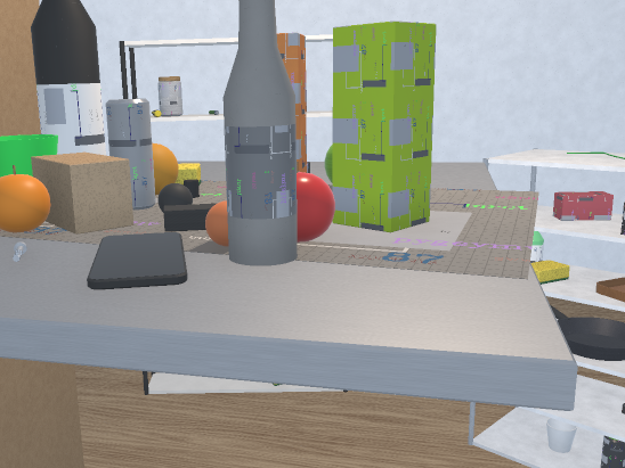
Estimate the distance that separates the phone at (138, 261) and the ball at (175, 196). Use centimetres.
21.2 centimetres

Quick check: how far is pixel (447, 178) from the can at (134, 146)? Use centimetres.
49.0 centimetres

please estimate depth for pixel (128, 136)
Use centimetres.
79.5 centimetres

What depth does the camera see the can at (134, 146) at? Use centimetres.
80.0 centimetres

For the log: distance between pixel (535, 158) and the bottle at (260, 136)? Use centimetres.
148.6 centimetres

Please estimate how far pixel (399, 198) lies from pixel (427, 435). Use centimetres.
162.0 centimetres

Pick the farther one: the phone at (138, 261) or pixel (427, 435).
pixel (427, 435)

